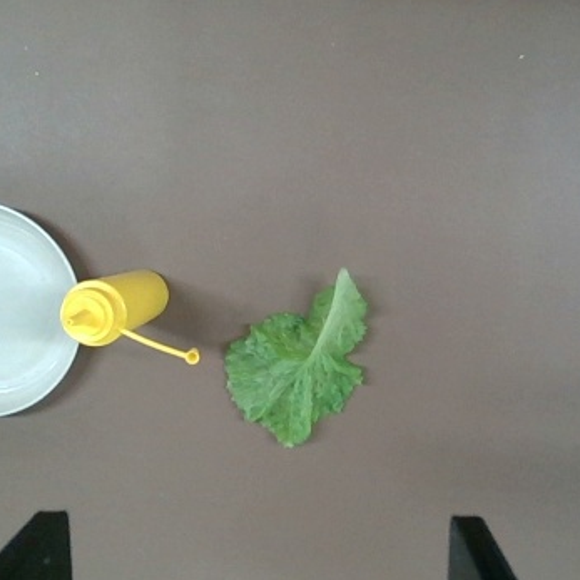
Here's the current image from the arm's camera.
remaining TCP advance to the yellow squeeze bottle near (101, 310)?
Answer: roughly 290 millimetres
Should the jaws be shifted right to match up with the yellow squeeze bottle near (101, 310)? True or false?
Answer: false
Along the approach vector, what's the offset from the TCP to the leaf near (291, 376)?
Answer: roughly 423 millimetres
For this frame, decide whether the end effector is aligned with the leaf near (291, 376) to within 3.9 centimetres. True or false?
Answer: false
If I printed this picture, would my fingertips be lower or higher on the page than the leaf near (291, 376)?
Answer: lower
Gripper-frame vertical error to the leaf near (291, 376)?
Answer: down: 64 millimetres
